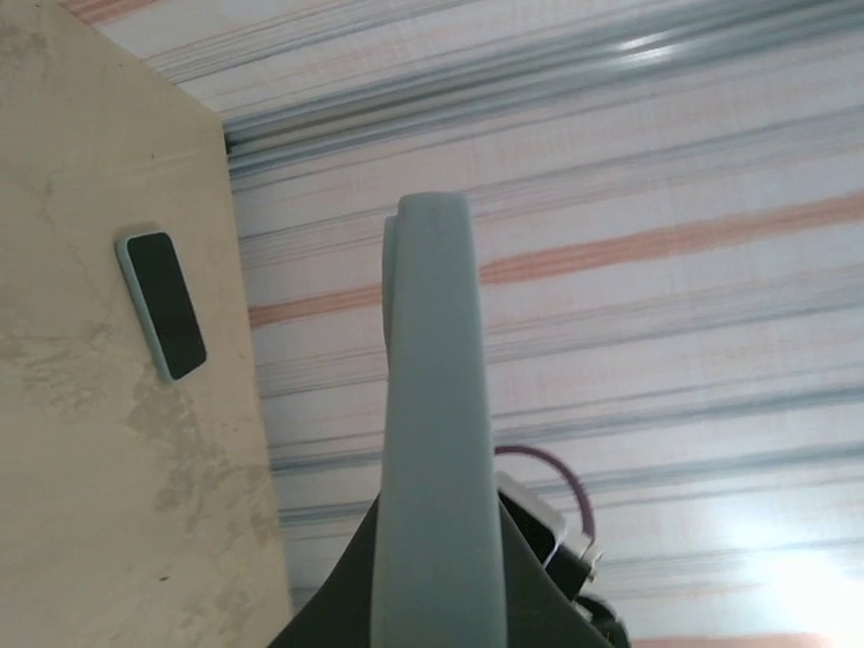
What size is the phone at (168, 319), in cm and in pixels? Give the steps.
Real size: about 14.7 cm
Edges: (140, 235), (187, 374)
Size in pixels = sqrt((187 - 140)^2 + (374 - 235)^2) = 147 px
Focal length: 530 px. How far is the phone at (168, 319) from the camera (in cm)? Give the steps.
Distance = focal length * real size / size in pixels = 530 * 14.7 / 147 = 53.0 cm
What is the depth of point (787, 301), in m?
0.66
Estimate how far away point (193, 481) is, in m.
0.54
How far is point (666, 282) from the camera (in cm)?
68.5
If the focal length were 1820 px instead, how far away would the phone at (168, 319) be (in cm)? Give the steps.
Distance = focal length * real size / size in pixels = 1820 * 14.7 / 147 = 182.0 cm
